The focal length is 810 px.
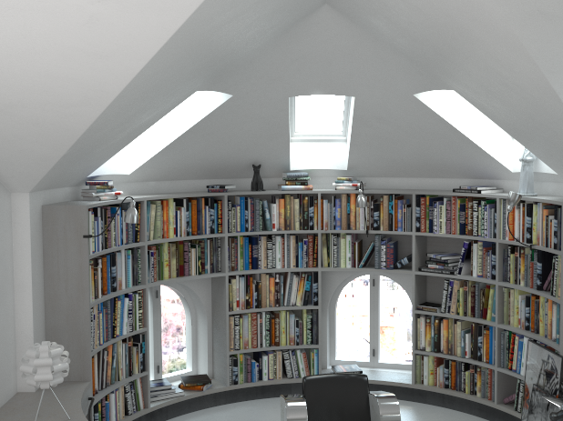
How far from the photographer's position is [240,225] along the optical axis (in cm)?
782

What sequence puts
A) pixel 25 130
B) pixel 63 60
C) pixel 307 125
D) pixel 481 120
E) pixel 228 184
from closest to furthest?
pixel 63 60
pixel 25 130
pixel 481 120
pixel 228 184
pixel 307 125

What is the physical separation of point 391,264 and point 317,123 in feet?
43.9

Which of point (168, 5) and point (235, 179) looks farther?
point (235, 179)

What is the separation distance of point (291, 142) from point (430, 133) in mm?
1534

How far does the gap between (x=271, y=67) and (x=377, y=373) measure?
3451mm

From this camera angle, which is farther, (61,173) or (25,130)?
(61,173)

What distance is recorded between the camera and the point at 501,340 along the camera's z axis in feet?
23.4

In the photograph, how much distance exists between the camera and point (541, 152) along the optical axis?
635 centimetres

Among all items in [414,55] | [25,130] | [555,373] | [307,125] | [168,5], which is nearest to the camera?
[168,5]

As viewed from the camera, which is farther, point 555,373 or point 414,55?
point 555,373

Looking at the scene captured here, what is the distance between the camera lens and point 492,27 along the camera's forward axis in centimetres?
396

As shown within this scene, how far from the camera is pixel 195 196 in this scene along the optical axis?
7.56 metres

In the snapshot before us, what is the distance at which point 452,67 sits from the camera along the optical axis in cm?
544

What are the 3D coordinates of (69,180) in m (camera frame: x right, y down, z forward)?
(-1.68, -0.24, 6.50)

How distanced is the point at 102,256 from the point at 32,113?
2.20 metres

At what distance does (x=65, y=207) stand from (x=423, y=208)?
10.9 ft

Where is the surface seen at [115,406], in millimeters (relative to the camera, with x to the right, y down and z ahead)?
(-1395, 1653, 6866)

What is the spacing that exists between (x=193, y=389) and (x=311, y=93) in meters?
3.02

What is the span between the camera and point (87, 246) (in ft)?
20.4

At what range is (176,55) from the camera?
14.4 feet

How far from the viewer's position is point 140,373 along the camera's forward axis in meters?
7.15

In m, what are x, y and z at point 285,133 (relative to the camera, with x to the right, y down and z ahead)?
(0.04, -0.72, 7.49)
